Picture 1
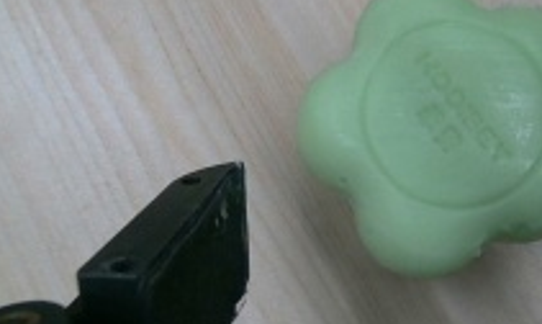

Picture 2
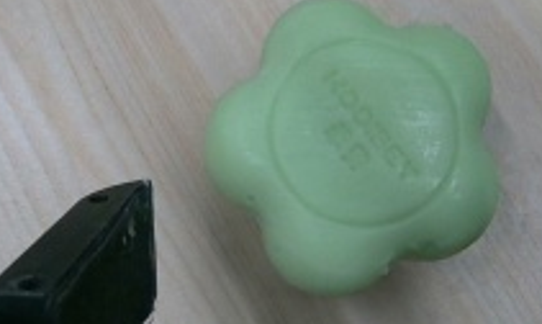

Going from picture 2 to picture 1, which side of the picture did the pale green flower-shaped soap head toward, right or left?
right
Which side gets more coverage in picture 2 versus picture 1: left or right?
right
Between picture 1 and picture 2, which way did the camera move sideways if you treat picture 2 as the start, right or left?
left
